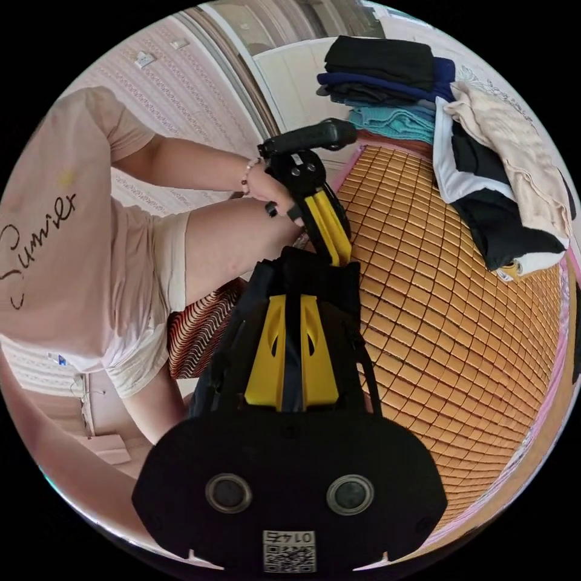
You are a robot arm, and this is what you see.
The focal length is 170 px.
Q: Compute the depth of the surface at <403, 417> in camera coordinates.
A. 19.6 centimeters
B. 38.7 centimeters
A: A.
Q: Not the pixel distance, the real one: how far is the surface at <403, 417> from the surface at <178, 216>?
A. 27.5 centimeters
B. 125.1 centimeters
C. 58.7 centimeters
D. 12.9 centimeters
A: C.
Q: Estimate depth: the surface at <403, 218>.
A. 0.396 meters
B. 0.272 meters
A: B.
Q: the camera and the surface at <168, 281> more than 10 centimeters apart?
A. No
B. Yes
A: B.
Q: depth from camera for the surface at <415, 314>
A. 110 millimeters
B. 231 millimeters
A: B.
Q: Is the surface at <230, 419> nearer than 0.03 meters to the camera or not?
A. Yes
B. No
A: B.
